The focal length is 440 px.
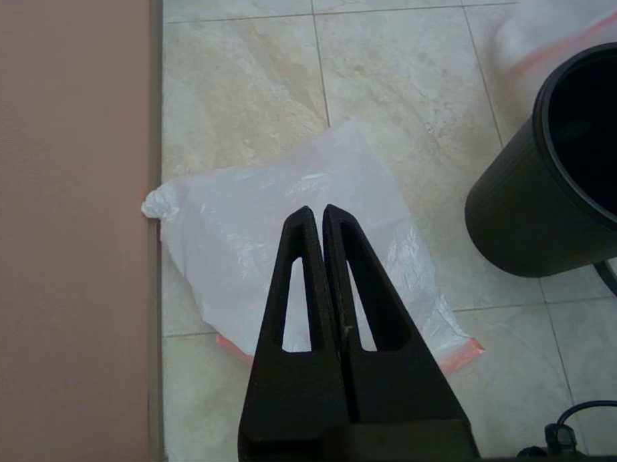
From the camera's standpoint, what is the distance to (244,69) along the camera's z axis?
0.84m

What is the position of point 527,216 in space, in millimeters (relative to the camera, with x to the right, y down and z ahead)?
(271, -18, 567)

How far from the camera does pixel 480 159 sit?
2.668ft

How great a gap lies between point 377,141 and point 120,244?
1.595 ft

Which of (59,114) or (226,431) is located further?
(226,431)

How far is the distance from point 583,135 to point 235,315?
57.6 centimetres

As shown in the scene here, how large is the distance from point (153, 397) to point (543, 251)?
22.31 inches

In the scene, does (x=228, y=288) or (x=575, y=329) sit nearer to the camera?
(x=228, y=288)

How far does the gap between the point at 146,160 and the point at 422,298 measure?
46.6 cm

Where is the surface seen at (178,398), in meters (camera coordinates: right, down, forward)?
(-0.197, 0.250, 0.636)

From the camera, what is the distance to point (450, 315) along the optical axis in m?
0.69

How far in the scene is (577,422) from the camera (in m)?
0.67

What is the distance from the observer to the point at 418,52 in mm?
893

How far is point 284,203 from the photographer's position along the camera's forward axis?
609 millimetres

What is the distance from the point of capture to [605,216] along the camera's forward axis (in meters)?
0.45

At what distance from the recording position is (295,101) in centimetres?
82.1

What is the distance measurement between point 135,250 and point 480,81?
28.32 inches

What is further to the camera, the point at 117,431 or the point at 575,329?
the point at 575,329

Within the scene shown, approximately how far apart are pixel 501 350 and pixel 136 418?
537mm

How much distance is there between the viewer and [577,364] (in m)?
0.69

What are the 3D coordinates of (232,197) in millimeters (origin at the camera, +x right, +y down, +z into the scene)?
(-106, -45, 594)
